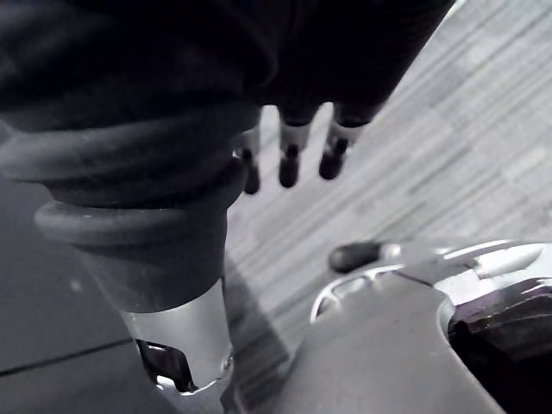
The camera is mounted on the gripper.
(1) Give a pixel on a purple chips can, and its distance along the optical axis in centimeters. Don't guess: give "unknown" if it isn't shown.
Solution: unknown
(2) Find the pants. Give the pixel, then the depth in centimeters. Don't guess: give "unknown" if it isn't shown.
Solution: unknown
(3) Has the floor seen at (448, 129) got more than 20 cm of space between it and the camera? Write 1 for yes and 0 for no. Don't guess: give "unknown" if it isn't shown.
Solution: 1
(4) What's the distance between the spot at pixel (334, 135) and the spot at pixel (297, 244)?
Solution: Somewhere around 43.8 cm.
